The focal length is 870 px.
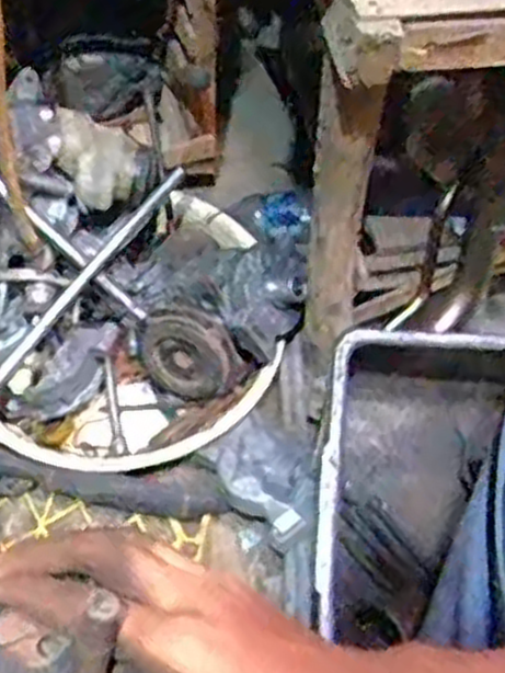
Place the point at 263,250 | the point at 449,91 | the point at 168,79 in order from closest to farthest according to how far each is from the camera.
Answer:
the point at 449,91 < the point at 263,250 < the point at 168,79

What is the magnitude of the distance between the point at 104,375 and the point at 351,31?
20.16 inches

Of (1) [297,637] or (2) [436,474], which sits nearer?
(1) [297,637]

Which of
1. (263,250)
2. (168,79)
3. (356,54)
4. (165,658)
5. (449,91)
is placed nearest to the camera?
(165,658)

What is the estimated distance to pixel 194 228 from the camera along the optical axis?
1036 mm

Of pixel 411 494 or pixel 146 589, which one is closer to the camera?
pixel 146 589

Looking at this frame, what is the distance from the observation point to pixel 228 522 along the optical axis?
2.961 feet

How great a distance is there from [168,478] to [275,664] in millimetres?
553

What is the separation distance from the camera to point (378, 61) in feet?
1.91

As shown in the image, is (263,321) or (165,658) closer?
(165,658)

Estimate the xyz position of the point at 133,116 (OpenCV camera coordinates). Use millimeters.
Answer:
(-148, -272, 1052)

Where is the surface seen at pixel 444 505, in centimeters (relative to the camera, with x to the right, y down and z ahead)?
(17.3, 15.0, 83.8)

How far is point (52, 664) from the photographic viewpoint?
1.198ft

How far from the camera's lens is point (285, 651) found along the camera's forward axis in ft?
1.18

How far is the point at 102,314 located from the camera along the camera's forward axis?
3.175ft

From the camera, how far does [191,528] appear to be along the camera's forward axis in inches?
35.13

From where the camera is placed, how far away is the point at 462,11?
0.58 meters

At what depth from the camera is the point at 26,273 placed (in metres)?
0.90

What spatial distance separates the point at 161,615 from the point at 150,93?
0.81 m

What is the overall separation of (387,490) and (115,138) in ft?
1.54

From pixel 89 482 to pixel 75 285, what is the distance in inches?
7.84

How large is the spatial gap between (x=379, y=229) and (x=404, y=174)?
0.212ft

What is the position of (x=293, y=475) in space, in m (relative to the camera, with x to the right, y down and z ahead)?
(0.037, 0.127, 0.848)
